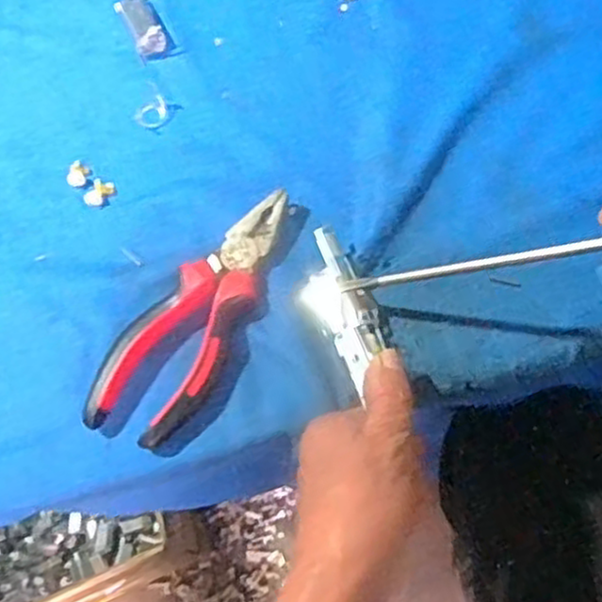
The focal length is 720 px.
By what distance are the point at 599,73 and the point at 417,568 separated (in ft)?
2.296

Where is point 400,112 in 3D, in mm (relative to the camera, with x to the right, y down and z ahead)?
(64, -119, 451)

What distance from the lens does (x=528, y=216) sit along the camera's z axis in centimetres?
41.3

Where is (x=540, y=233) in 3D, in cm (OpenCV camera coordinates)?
(13.9, -3.9, 40.7)

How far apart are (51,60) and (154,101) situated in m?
0.085

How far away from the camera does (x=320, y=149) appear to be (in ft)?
1.485

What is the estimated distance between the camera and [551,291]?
397 mm

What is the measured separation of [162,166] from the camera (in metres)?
0.458

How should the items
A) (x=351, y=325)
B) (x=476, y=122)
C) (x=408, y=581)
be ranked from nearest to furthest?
(x=351, y=325)
(x=476, y=122)
(x=408, y=581)

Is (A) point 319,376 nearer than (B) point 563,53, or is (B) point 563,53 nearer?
(A) point 319,376

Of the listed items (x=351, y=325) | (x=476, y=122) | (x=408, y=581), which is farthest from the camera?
(x=408, y=581)

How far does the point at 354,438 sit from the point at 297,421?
0.064 metres

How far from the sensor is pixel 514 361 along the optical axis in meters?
0.390

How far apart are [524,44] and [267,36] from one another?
6.71 inches

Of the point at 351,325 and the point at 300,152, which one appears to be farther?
the point at 300,152

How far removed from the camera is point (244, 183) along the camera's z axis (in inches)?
17.78

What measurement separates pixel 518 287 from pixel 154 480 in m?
0.228

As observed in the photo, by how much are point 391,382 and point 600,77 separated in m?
0.249

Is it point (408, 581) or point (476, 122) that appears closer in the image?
point (476, 122)

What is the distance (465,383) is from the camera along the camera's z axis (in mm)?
394

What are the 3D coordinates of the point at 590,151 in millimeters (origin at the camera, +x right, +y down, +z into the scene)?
(177, -91, 426)

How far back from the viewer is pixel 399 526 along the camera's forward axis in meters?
0.319

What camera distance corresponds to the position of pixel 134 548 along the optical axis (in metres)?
0.956
